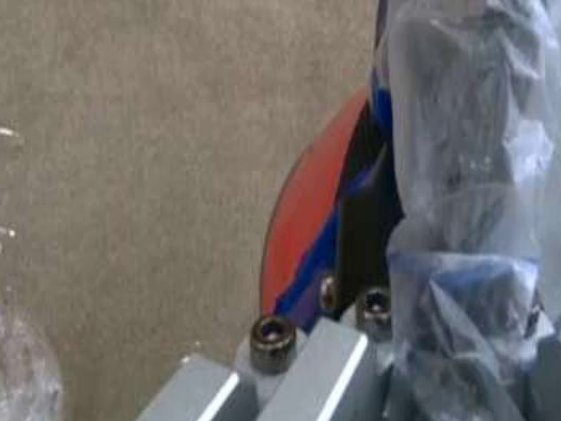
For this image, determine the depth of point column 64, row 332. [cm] 45.7
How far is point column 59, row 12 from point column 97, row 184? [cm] 15.0
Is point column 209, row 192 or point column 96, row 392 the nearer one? point column 96, row 392
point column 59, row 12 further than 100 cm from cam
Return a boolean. False
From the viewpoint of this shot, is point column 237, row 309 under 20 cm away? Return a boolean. False
